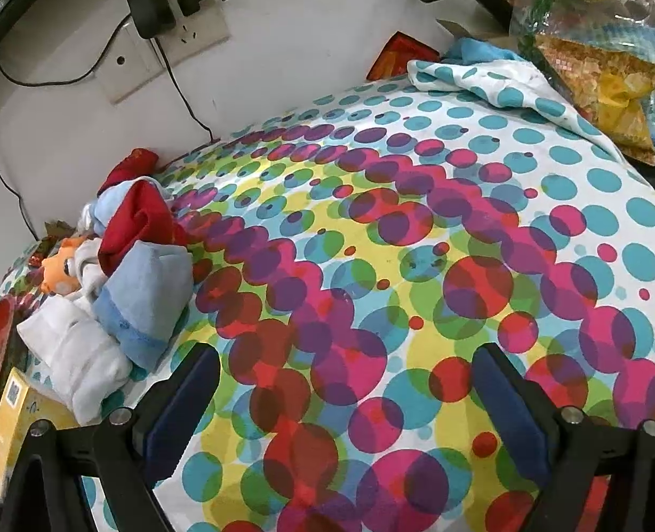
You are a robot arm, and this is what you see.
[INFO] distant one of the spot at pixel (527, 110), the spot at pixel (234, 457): spot at pixel (527, 110)
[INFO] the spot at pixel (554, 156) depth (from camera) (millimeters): 171
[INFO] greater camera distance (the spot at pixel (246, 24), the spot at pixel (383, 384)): spot at pixel (246, 24)
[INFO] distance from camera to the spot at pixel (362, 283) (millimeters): 160
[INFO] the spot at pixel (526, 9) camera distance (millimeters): 215
